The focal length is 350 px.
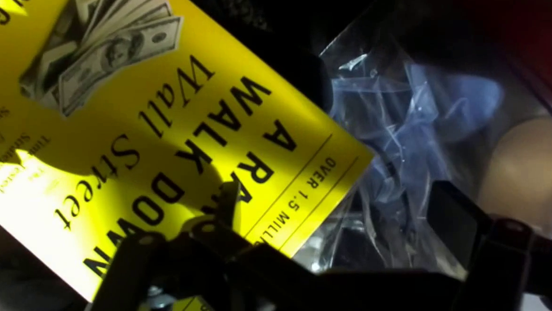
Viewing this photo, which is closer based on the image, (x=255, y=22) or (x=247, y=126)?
(x=247, y=126)

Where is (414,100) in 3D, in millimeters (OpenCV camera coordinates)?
(78, -31, 195)

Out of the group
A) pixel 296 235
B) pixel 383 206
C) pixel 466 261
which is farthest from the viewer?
pixel 383 206

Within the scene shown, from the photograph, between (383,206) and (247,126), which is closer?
(247,126)

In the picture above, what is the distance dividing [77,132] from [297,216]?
4.40 inches

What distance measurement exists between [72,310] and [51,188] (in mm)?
87

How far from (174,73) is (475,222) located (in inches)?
5.57

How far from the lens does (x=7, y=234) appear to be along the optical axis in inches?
9.00

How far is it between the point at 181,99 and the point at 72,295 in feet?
0.457

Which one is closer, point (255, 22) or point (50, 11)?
point (50, 11)

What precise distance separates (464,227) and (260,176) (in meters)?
0.087

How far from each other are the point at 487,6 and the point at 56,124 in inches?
8.54

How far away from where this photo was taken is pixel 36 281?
20.8 centimetres

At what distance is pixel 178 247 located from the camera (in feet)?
0.367

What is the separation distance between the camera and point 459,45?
0.600 feet

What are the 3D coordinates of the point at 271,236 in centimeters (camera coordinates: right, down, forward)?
(-0.2, 3.8, 16.2)

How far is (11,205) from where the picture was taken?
0.164 meters

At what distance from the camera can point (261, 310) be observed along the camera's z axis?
0.335ft

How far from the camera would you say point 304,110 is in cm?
16.4

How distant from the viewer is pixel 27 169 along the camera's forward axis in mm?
164

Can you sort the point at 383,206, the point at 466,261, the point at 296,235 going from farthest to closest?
the point at 383,206 → the point at 296,235 → the point at 466,261

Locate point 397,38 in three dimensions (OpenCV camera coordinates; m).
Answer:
(0.070, -0.068, 0.203)

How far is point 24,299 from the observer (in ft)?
0.677
